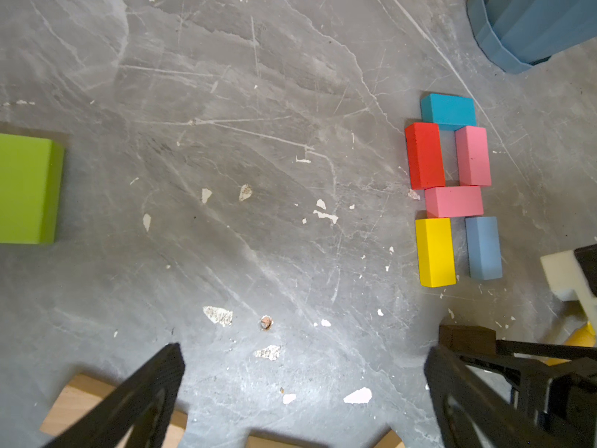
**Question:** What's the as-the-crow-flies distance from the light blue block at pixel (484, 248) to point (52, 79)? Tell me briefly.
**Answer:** Roughly 38.8 centimeters.

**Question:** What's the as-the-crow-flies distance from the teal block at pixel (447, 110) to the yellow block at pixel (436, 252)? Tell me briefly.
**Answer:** Roughly 13.9 centimeters.

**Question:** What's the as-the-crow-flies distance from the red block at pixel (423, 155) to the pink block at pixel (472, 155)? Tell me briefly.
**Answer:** Roughly 6.6 centimeters.

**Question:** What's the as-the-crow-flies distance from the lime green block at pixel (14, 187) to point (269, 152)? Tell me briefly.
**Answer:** Roughly 15.9 centimeters.

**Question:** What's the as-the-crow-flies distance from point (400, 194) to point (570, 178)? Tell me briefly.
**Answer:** Roughly 28.2 centimeters.

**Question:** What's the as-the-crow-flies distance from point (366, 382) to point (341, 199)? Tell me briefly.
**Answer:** Roughly 15.2 centimeters.

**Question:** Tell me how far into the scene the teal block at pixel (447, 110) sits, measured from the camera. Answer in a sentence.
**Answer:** It's roughly 25.7 centimeters from the lens.

